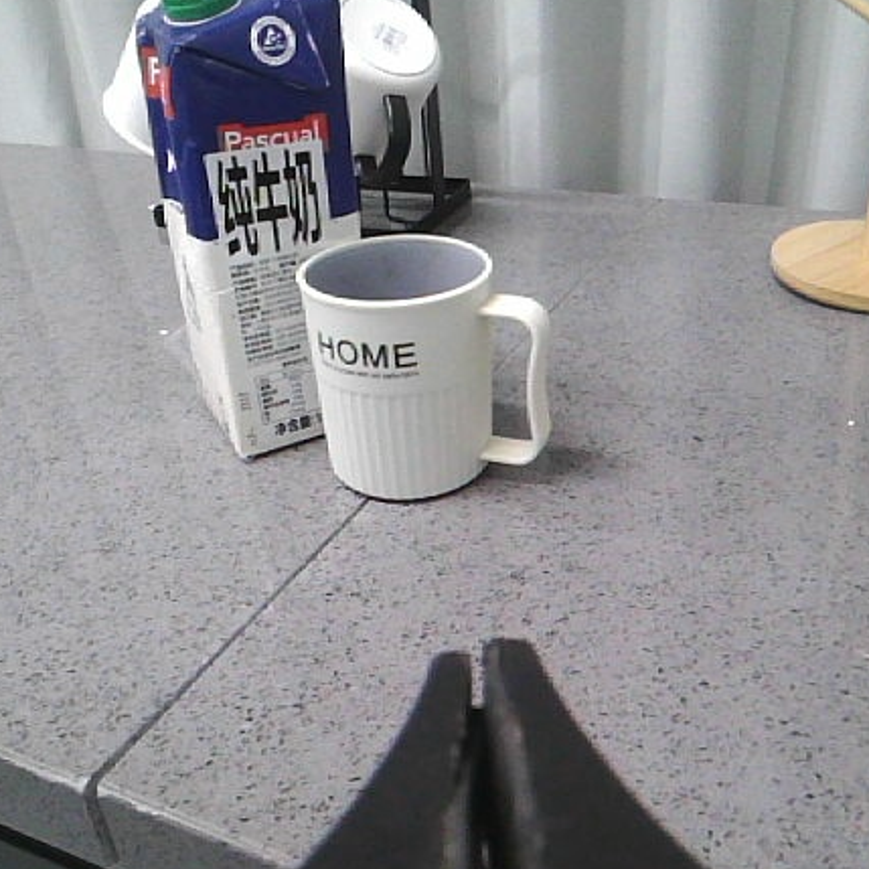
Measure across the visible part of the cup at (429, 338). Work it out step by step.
True size: about 11.4 cm
Opposite edges: (411, 235), (456, 486)
Size in pixels = sqrt((456 - 411)^2 + (486 - 235)^2) = 255 px
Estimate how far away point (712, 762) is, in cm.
31.1
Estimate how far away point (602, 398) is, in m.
0.515
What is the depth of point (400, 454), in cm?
42.7
